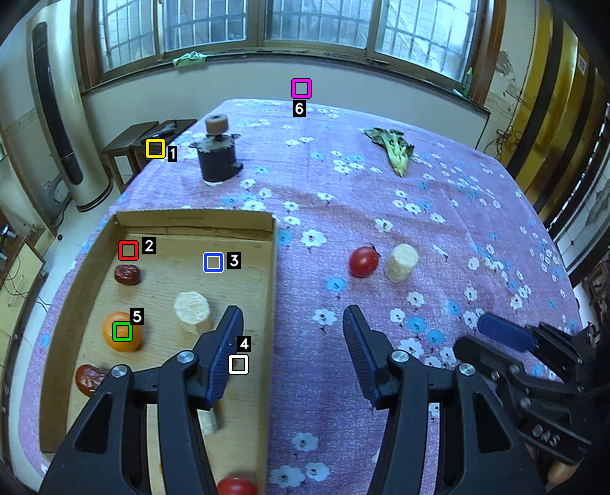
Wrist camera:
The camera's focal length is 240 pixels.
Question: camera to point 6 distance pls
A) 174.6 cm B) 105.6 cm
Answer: B)

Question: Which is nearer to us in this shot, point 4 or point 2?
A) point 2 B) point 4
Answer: B)

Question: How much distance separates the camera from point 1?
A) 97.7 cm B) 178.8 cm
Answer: A)

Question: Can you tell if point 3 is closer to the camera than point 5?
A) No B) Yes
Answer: A)

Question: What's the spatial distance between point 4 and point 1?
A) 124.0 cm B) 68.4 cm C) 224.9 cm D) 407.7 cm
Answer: A)

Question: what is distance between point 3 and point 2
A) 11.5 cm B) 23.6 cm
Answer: A)

